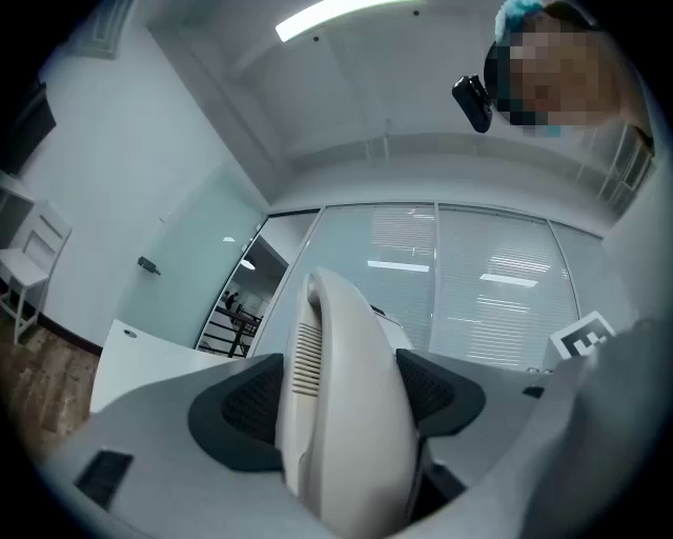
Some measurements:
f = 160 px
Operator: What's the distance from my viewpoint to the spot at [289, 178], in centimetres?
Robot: It's about 249 cm away.
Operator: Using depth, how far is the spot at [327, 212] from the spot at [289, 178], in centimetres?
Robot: Around 152 cm, point to point.
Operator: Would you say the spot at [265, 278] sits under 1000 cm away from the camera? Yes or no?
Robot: Yes.
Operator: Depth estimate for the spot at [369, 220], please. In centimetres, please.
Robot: It's roughly 135 cm from the lens.
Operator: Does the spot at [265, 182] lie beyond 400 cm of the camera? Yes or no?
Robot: No.
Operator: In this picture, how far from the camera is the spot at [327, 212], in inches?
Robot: Close to 64 in.
